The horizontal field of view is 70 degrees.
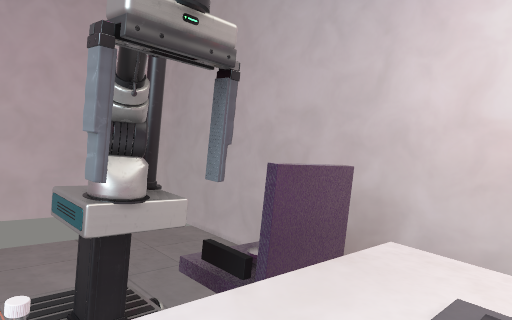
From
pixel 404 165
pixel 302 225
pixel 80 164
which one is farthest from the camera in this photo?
pixel 80 164

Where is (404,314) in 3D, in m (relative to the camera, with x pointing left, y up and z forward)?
(-0.328, -0.341, 0.806)

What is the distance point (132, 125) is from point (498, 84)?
7.274ft

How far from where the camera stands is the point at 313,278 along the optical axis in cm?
96.4

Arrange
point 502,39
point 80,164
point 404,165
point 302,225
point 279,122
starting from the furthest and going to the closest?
point 80,164
point 279,122
point 404,165
point 502,39
point 302,225

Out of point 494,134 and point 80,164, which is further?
point 80,164

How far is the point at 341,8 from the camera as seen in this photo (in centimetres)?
295.9

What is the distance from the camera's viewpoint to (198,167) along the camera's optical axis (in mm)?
4240

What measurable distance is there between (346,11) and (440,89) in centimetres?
101.5

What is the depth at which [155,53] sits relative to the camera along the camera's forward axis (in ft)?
1.234

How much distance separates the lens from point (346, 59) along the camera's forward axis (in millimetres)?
2914

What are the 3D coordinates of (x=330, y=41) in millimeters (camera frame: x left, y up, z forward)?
(-616, 980, 3024)

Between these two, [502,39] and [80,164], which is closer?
[502,39]

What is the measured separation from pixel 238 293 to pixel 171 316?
17.8 centimetres

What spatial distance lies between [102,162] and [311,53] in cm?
304.1

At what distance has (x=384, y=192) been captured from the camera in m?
2.663

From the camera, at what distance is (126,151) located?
0.875 m

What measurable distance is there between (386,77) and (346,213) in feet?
4.767

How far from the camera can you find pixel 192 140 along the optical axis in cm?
433.8

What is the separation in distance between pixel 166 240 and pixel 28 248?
1.166 meters

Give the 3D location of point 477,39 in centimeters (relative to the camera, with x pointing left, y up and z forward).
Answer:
(-137.6, 74.8, 227.0)

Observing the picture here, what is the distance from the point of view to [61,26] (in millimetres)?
3871

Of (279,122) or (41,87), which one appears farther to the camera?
(41,87)
